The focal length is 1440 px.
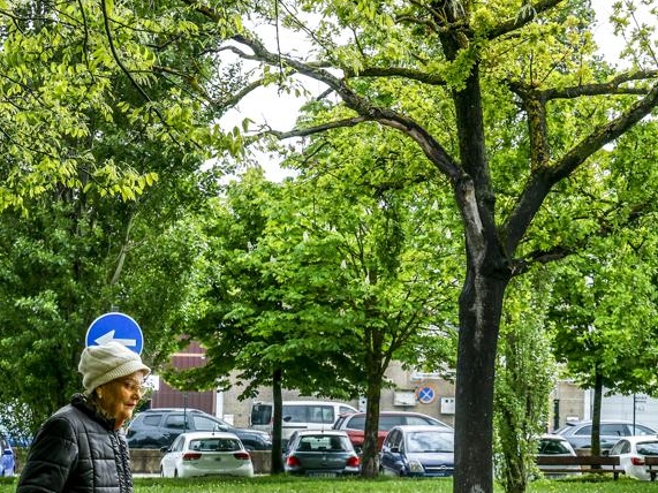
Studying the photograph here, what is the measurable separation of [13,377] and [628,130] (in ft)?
34.6

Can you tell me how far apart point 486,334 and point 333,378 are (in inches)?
875

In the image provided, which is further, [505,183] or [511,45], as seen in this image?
[505,183]

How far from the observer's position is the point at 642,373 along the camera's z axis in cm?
3846

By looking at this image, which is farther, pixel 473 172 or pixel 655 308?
pixel 655 308

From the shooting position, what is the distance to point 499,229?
17697 millimetres

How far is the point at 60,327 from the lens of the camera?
73.2 feet

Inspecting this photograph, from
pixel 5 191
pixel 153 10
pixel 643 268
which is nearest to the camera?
pixel 5 191

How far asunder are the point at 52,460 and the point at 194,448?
101 ft

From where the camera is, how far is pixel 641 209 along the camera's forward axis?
60.0ft

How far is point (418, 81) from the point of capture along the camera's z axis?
18204mm

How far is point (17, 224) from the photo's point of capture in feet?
73.0

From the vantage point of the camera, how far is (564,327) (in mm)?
41970

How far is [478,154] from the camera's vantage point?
17.8 meters

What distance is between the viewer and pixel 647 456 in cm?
3801

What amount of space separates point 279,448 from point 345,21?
28.9m

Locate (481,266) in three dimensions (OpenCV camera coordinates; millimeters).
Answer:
(1859, 246, 17465)

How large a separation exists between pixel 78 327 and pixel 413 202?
607 inches

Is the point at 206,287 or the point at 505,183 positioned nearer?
the point at 505,183

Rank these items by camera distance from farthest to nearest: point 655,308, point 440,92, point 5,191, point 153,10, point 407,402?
point 407,402
point 655,308
point 440,92
point 153,10
point 5,191

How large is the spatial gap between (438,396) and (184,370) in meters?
28.7

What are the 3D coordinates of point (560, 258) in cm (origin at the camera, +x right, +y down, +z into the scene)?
(298, 15, 1832)

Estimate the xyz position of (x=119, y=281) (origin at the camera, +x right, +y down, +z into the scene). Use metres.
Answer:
(-3.29, 0.56, 22.81)
